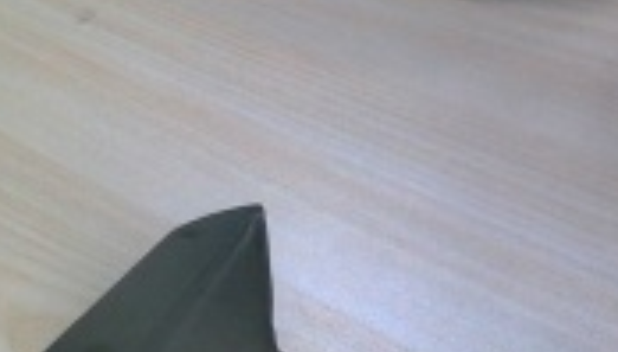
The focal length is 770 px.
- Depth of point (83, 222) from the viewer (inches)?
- 7.9 inches
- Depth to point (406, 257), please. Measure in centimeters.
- 16.6 centimeters
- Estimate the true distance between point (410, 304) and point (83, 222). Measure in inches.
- 3.3 inches
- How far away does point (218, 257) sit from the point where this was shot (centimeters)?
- 8.8 centimeters
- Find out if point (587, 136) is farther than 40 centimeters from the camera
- no
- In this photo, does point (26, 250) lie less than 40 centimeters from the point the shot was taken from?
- yes
